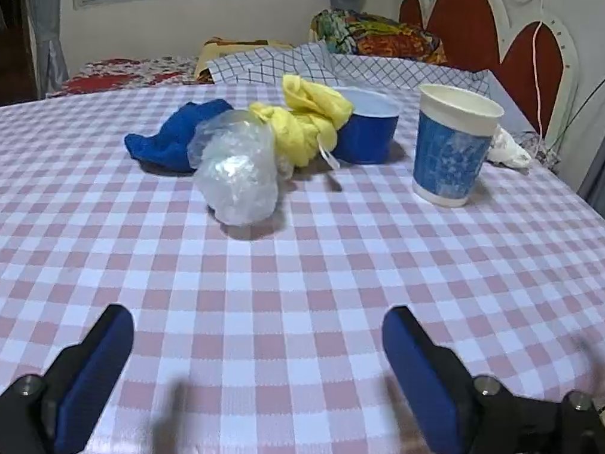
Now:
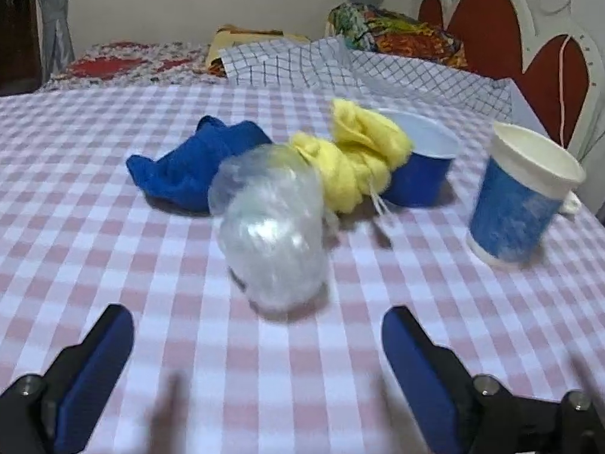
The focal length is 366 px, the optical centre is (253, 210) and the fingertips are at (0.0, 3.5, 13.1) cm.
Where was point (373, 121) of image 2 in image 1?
[317, 90]
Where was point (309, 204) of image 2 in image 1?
[262, 145]
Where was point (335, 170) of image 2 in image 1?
[286, 128]
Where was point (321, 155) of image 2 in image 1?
[275, 117]
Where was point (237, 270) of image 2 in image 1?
[210, 202]
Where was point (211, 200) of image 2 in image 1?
[190, 154]
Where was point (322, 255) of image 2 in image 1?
[277, 188]
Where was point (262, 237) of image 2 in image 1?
[225, 170]
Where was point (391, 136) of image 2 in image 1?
[332, 100]
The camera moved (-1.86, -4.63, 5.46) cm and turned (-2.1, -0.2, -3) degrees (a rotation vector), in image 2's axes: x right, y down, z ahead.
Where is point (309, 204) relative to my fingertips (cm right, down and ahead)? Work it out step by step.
In image 1: (262, 145)
Lens distortion: small
Without the rotation = (262, 145) rotated by (2.1, 0.2, 3) degrees = (267, 132)
Parallax in y = 132 − 204 = -72 px
Pixels from centre = 132 − 210 = -78 px
Depth = (focal length × move down − pixels from centre × move ahead) ÷ parallax = (366 × (-4.63) − (-78) × 5.46) ÷ (-72) = (-1694.58 − (-425.88)) ÷ (-72) = -1268.7 ÷ (-72) = 17.6 cm
Right of the camera = (x − centre x) × depth ÷ focal length = (309 − 253) × 17.6 ÷ 366 = 2.7 cm
Down from the camera = (y − centre y) × depth ÷ focal length = (204 − 210) × 17.6 ÷ 366 = -0.3 cm
From the fingertips = (right, down, depth) − fingertips = (2.7, -0.3, 17.6) − (0.0, 3.5, 13.1) = (2.7, -3.8, 4.5) cm
Would closing now pinch that exact spot? no
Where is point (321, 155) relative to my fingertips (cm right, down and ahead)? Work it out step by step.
In image 1: (275, 117)
Lens distortion: small
Without the rotation = (275, 117) rotated by (2.1, 0.2, 3) degrees = (282, 104)
Parallax in y = 104 − 155 = -51 px
Pixels from centre = 104 − 210 = -106 px
Depth = (focal length × move down − pixels from centre × move ahead) ÷ parallax = (366 × (-4.63) − (-106) × 5.46) ÷ (-51) = (-1694.58 − (-578.76)) ÷ (-51) = -1115.82 ÷ (-51) = 21.9 cm
Right of the camera ≈ 4.2 cm
Down from the camera ≈ -3.3 cm
From the fingertips = (right, down, depth) − fingertips = (4.2, -3.3, 21.9) − (0.0, 3.5, 13.1) = (4.2, -6.8, 8.8) cm
Would closing now pinch that exact spot? no
